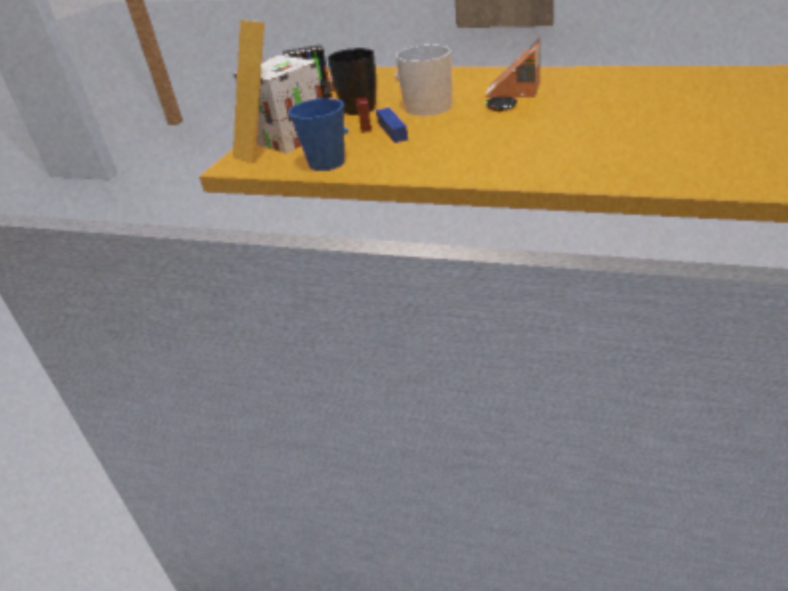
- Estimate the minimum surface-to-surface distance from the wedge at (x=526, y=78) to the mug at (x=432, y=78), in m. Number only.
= 0.061
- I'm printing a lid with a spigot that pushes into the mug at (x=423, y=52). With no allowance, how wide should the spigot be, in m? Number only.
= 0.090
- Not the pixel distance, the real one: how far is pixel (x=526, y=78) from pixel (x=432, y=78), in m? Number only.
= 0.173
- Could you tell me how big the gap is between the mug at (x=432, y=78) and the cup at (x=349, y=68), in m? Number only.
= 0.039
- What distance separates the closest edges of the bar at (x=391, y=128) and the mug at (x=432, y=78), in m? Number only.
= 0.038
